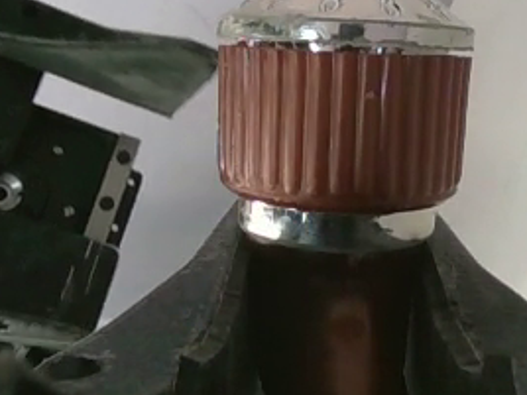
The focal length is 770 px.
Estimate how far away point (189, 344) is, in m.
0.08
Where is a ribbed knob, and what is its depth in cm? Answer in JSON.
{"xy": [343, 71], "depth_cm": 10.3}
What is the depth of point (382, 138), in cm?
10.5
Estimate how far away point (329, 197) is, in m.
0.10
